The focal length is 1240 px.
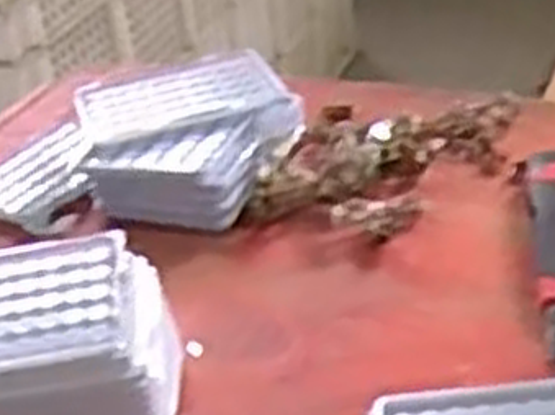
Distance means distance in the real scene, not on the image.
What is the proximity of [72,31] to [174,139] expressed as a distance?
57.3 centimetres

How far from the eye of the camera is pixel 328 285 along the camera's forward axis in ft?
2.273

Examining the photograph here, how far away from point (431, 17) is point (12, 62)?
1.412 meters

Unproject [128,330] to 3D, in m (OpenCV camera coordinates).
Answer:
(-0.068, 0.056, 0.565)

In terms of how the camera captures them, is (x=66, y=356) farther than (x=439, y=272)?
No

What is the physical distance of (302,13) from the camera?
1903 millimetres

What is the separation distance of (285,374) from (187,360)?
0.053 meters

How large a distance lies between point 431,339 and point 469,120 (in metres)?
0.223

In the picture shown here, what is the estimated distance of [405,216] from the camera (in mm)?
732

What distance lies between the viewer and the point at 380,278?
69.1 centimetres

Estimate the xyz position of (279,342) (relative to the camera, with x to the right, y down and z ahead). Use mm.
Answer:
(1, 71, 659)

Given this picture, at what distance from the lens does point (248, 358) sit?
64.8 centimetres

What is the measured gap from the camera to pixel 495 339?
2.072 feet

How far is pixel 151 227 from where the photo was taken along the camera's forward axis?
2.494 ft

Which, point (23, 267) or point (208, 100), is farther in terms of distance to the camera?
point (208, 100)

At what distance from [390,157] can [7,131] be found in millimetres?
309

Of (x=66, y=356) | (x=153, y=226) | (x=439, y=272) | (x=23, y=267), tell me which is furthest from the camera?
(x=153, y=226)

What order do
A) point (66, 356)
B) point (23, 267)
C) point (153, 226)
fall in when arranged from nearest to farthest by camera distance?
point (66, 356) < point (23, 267) < point (153, 226)

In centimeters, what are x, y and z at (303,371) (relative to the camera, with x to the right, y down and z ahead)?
(1.3, 8.4, 63.7)

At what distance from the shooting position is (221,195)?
752mm

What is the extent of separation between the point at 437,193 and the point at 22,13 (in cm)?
60.9

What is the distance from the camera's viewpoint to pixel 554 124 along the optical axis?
813mm
